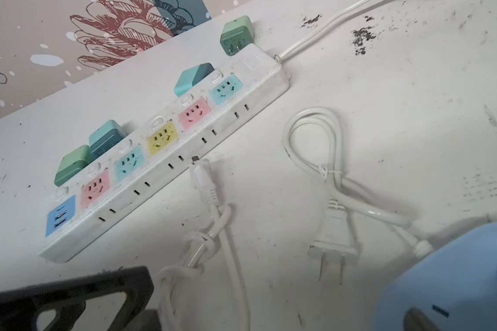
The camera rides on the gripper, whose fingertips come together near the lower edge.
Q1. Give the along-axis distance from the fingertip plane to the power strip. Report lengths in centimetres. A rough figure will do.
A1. 21

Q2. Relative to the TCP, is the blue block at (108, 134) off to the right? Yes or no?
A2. No

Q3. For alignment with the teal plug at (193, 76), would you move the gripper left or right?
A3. left

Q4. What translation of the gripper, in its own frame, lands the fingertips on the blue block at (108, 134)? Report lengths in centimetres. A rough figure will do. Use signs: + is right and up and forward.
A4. (-21, -6, 28)

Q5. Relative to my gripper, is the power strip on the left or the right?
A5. left

